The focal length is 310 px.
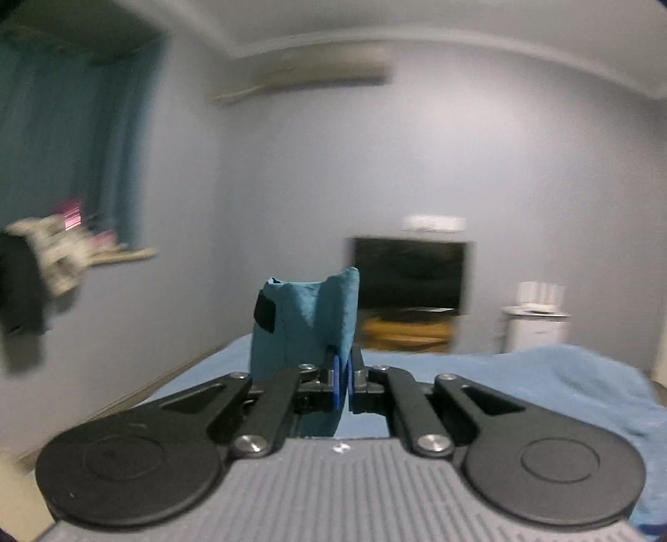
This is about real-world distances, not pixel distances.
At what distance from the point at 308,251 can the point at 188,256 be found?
34.88 inches

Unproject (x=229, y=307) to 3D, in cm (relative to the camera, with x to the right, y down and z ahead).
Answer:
(-92.6, 22.0, 241.3)

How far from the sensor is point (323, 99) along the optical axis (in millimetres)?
2089

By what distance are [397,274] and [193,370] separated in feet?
4.549

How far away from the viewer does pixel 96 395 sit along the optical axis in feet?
4.016

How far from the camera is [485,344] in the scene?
2005 mm

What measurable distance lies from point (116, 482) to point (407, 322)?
6.536 feet

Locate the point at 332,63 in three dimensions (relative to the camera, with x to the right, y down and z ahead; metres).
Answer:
(-0.082, -1.634, 1.937)

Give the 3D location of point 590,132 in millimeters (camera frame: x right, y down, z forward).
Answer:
(1908, -1141, 1618)

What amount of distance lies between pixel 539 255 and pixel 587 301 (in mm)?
565

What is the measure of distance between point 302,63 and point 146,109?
48.19 inches

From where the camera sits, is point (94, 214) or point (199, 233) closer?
point (94, 214)

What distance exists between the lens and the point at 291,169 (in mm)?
2205

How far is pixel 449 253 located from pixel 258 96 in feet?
6.453

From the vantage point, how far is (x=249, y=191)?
7.520 feet

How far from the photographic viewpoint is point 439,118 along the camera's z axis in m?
1.914

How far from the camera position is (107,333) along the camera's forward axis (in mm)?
1349

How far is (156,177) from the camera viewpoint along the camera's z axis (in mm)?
1687

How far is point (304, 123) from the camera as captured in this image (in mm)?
2145

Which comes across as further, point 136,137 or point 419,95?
point 419,95
